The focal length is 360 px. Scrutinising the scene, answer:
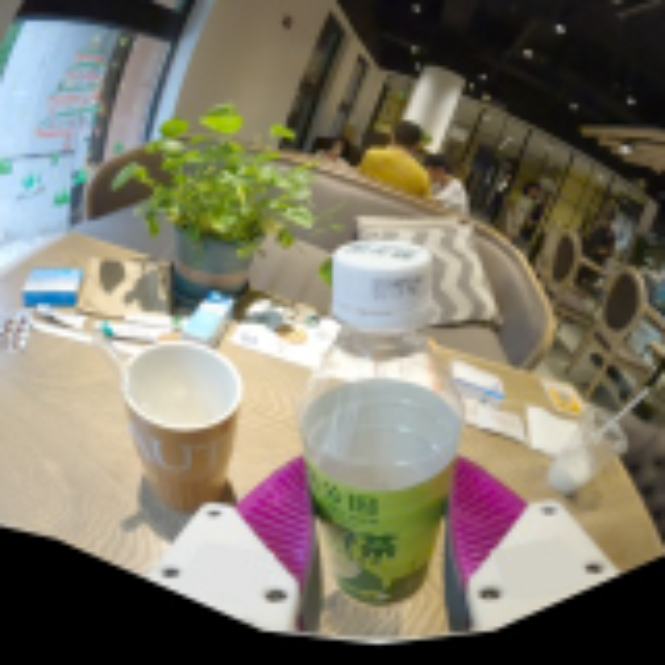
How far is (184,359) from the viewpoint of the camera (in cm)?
27.1

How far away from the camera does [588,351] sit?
2760mm

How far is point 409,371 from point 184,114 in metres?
2.008

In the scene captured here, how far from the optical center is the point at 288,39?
217.9 cm

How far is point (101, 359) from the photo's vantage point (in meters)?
0.381

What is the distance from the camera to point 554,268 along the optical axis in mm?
2609

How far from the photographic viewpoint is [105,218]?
109.6 cm

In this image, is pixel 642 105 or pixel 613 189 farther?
pixel 613 189

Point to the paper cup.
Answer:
(184, 421)

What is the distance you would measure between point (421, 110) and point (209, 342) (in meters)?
5.190

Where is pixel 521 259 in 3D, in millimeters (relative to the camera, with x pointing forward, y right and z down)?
(1314, 763, -294)

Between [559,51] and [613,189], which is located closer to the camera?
[559,51]

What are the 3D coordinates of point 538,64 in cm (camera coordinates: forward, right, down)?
(299.1, 242.4, -333.2)

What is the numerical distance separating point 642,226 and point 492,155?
3147 mm

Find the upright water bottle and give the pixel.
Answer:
(384, 434)

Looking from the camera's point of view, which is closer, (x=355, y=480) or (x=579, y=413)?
(x=355, y=480)

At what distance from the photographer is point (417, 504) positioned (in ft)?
0.335

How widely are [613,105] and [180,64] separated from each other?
488.2 cm

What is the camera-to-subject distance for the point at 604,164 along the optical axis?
439.6 cm
